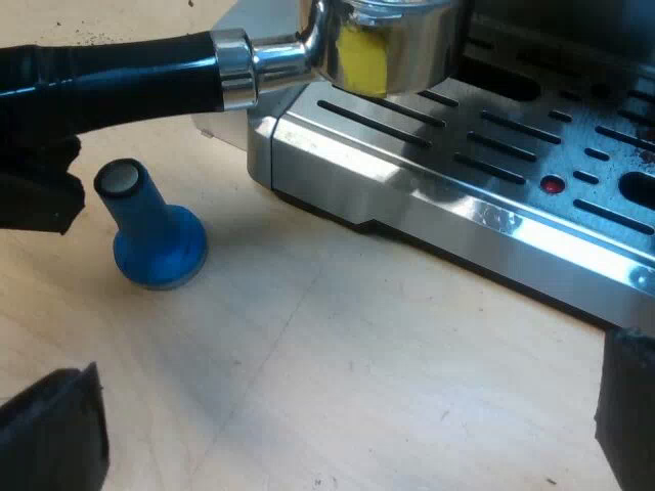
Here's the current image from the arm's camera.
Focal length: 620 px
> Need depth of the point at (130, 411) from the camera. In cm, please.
31.0 centimetres.
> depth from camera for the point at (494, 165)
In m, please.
0.308 metres.
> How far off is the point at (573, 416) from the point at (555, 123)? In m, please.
0.145 metres.
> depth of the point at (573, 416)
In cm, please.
29.6 centimetres.
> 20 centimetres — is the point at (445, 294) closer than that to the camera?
No.
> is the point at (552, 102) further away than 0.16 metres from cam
Yes.
